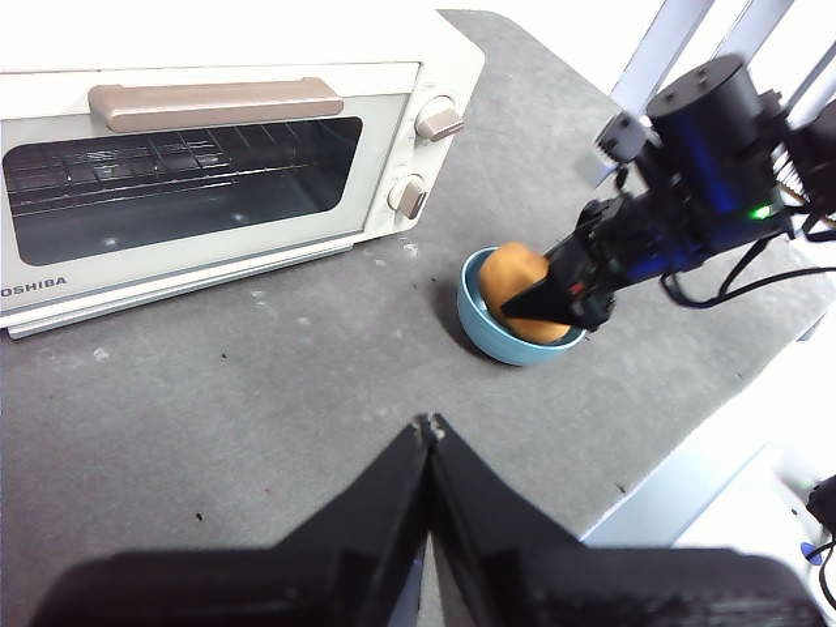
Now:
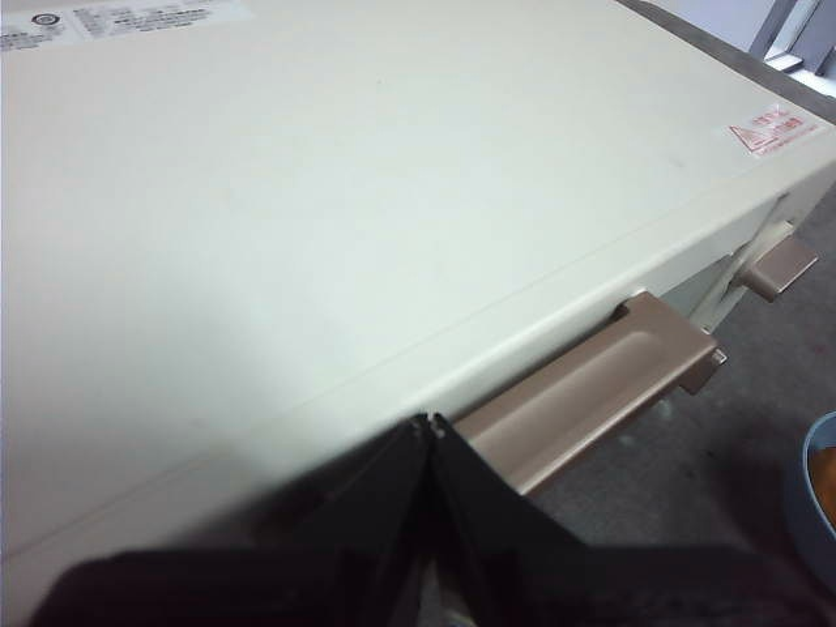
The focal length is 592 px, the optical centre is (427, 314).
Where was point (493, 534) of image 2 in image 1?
on the gripper
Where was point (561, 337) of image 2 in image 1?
[266, 76]
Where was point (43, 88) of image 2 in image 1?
out of view
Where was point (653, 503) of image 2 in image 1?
[382, 293]
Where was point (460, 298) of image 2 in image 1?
[211, 38]
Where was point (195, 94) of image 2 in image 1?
out of view
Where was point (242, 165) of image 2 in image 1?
out of view
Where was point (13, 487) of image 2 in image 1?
out of view
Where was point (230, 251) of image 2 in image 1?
out of view
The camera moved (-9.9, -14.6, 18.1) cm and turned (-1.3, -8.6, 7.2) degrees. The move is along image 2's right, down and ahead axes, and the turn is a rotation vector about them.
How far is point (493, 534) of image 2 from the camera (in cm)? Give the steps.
Same point in image 1: it moves with the camera, so can't triangulate
Depth ≈ 8.1 cm
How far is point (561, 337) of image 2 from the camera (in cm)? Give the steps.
Same point in image 1: (266, 76)
Lens distortion: small
With the camera's turn undone = (266, 76) rotated by (1.3, 8.6, -7.2) degrees = (329, 84)
Parallax in y = 84 − 337 = -253 px
Pixels from centre = 84 − 314 = -230 px
Depth = (focal length × move down − pixels from centre × move ahead) ÷ parallax = (592 × (-14.6) − (-230) × 18.1) ÷ (-253) = (-8643.2 − (-4163)) ÷ (-253) = -4480.2 ÷ (-253) = 17.7 cm
